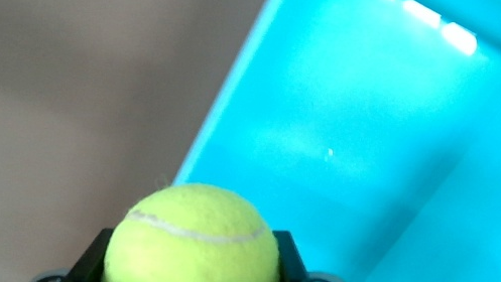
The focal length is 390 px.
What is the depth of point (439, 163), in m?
0.366
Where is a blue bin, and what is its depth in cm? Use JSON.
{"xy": [375, 119], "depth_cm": 35.1}
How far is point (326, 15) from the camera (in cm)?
32.0
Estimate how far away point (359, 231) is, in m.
0.392
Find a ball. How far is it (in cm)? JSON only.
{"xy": [192, 273], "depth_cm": 11.7}
